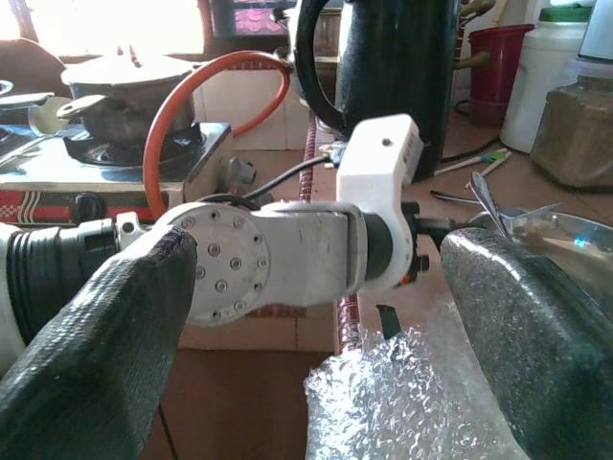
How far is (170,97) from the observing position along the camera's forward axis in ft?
1.587

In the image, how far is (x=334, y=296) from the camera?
0.197m

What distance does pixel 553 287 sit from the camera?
6.6 centimetres

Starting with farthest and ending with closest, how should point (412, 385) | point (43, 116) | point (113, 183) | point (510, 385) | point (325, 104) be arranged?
point (43, 116)
point (113, 183)
point (325, 104)
point (412, 385)
point (510, 385)

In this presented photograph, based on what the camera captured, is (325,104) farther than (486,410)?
Yes

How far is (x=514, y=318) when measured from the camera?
7.0cm

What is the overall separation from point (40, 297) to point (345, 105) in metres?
0.395

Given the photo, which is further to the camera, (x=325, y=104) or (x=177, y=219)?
(x=325, y=104)

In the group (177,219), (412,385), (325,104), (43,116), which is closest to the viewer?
(177,219)

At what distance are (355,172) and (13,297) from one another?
0.594 feet

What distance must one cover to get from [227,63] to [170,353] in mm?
532

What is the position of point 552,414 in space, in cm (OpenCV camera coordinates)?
(4.0, 3.1, 6.1)

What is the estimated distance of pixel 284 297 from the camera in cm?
18.5

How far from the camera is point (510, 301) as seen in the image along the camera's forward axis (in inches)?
2.81

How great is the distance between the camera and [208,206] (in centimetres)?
17.4

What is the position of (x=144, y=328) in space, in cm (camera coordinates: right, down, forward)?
(-2.9, 1.9, 6.8)

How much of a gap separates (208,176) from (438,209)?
1.294 feet

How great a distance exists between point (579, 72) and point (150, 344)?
564 millimetres

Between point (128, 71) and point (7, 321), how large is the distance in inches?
21.75

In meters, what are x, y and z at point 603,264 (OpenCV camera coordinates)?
(0.242, 0.033, 0.310)

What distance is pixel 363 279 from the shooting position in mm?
203

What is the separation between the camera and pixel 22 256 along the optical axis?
0.169m

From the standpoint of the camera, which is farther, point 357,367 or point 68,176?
point 68,176
